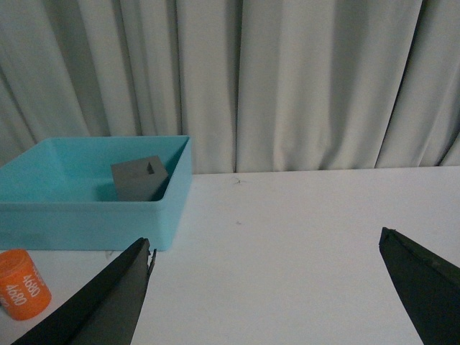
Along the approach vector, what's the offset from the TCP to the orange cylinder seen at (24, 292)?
147 millimetres
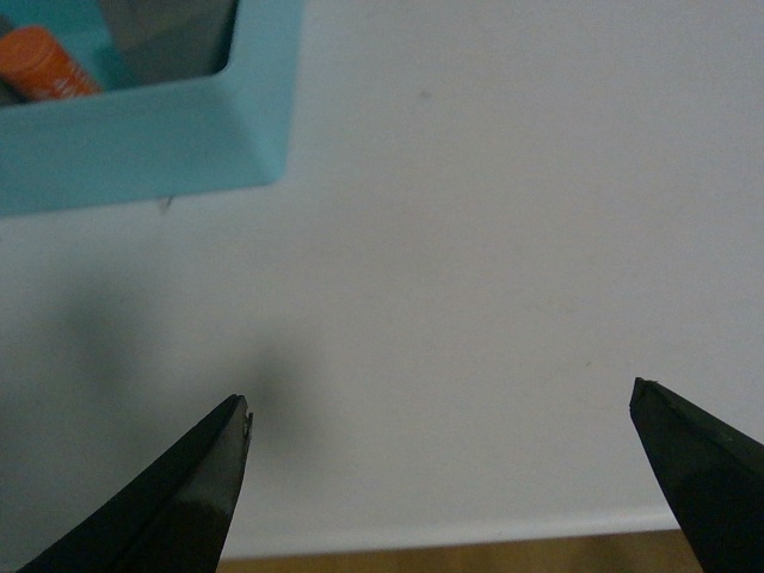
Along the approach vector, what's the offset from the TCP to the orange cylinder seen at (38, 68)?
281 millimetres
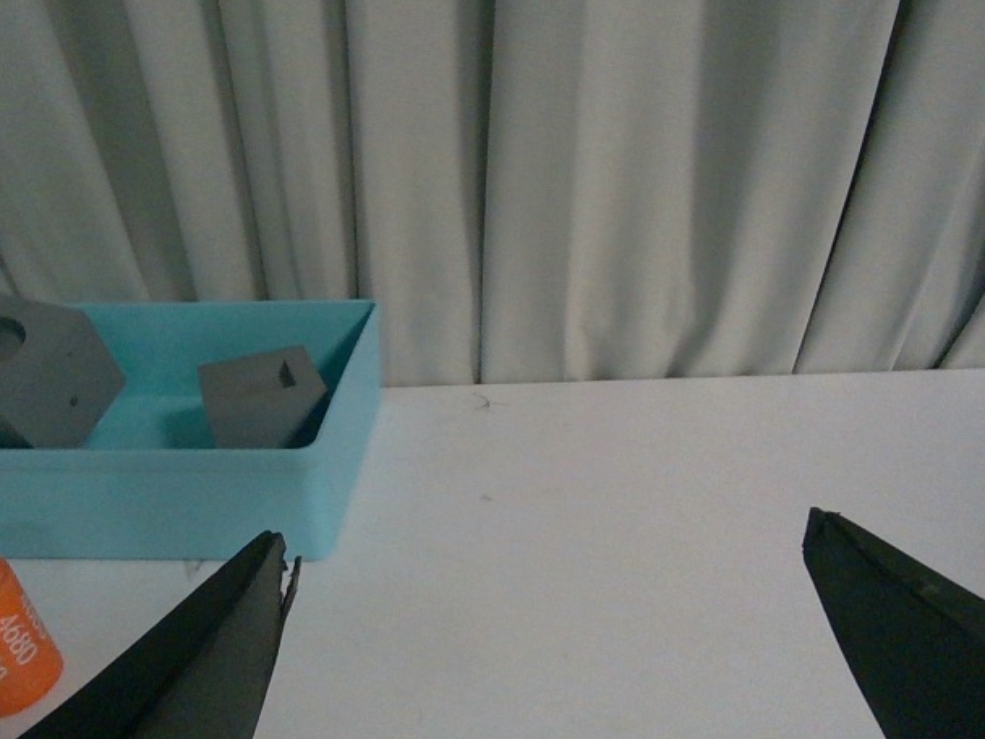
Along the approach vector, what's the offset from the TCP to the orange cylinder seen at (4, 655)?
147 millimetres
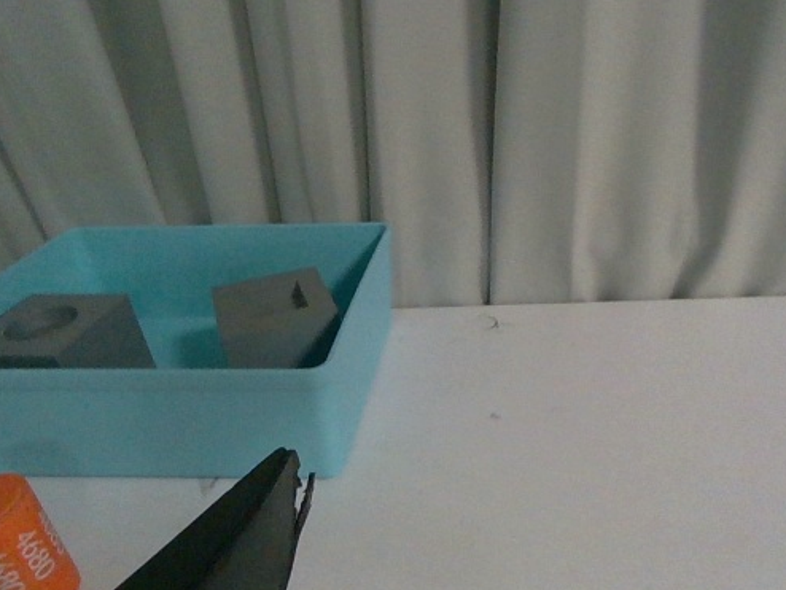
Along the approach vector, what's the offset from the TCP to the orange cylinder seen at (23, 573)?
147 millimetres
